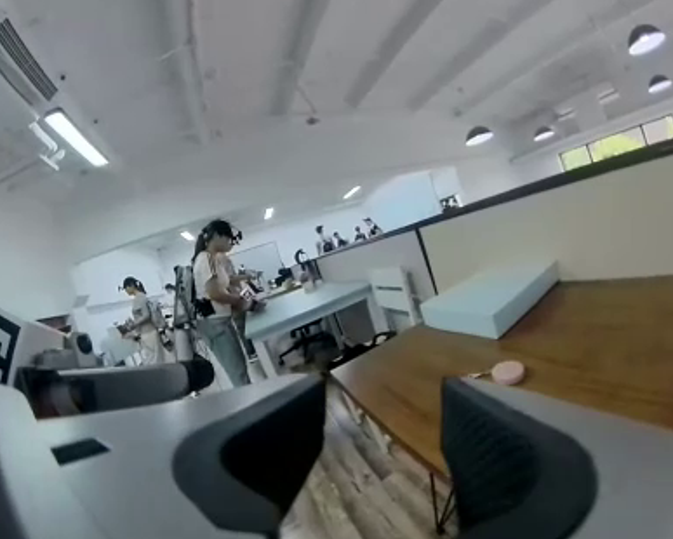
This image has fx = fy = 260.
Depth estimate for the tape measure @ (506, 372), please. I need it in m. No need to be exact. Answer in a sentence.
The camera is 0.3 m from the tape measure @ (506, 372).

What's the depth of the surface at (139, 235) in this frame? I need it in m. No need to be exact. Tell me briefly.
About 3.6 m from the camera.

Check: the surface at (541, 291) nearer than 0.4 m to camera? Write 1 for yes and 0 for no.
0

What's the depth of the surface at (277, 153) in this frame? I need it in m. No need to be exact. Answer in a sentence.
The surface at (277, 153) sits about 4.0 m away.

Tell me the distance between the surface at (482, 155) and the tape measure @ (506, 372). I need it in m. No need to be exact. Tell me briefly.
Straight line: 6.0 m.

